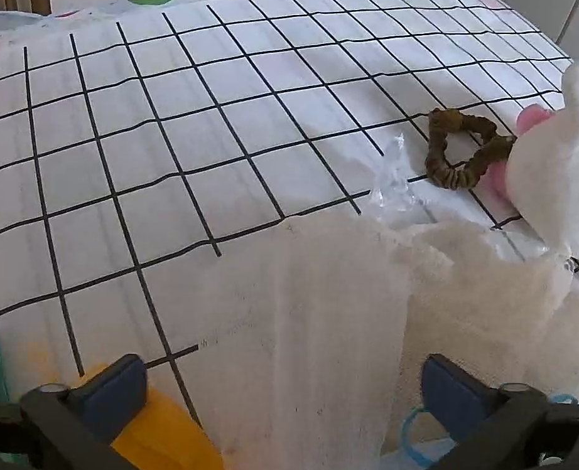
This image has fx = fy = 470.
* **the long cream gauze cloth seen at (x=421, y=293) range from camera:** 19.2 cm
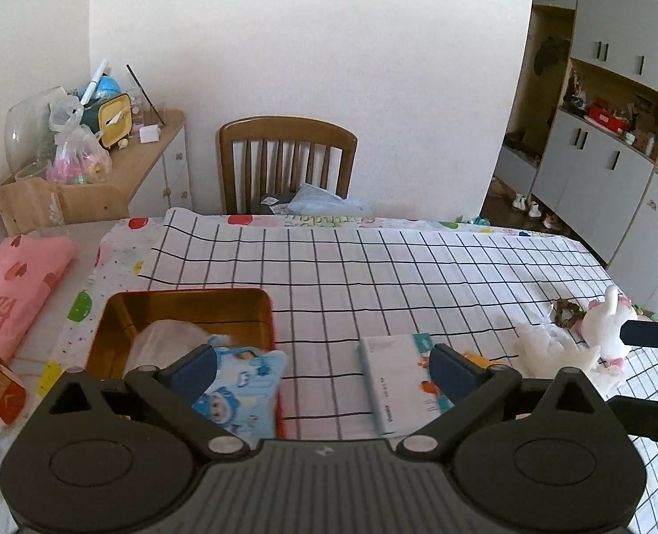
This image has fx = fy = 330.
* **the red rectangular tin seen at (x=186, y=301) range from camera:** 33.6 cm
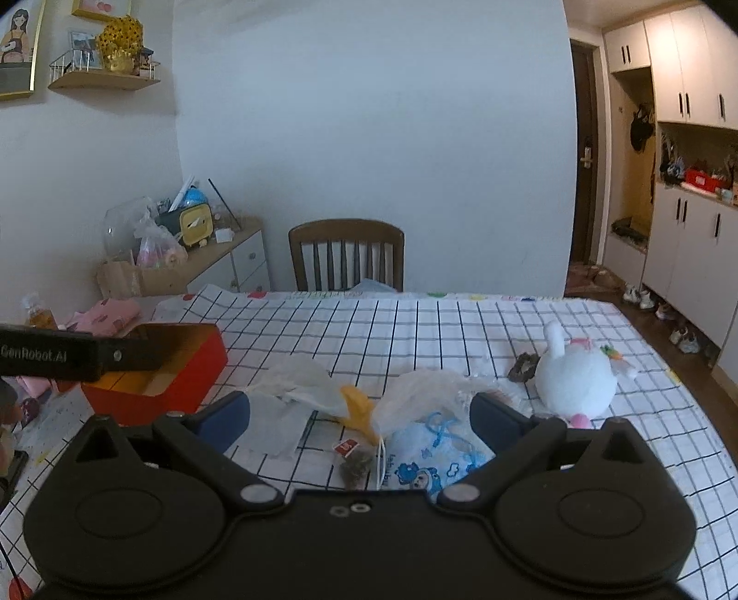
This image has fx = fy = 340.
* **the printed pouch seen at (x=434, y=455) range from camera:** 31.3 cm
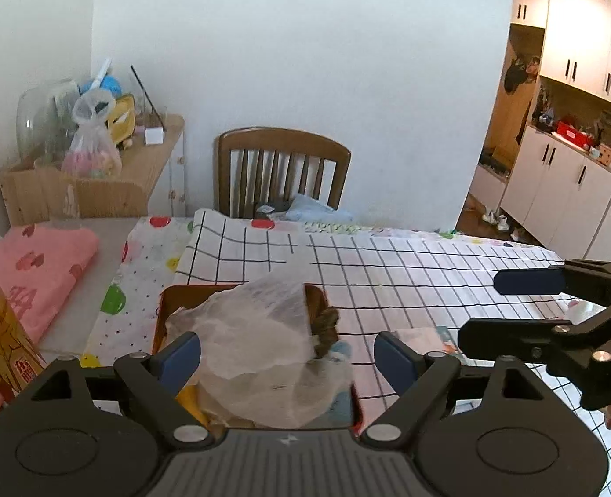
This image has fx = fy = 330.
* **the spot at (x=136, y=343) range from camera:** 34.0 cm
